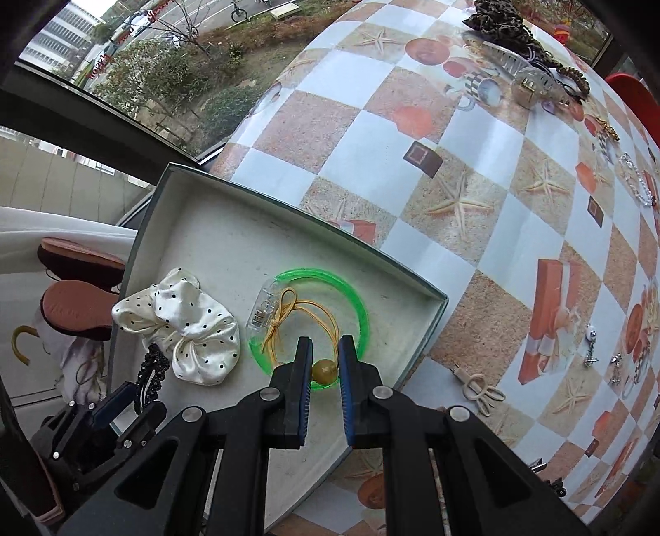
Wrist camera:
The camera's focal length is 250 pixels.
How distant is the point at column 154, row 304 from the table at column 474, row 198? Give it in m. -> 0.24 meters.
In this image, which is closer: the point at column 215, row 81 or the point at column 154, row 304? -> The point at column 154, row 304.
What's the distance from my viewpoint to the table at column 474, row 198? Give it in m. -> 0.15 meters.
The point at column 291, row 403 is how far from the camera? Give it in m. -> 0.07 meters.
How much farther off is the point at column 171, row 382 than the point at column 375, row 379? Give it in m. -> 0.10 meters.
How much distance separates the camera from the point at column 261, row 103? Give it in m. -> 0.18 meters.
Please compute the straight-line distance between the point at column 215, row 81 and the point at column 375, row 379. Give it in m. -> 1.84 meters.
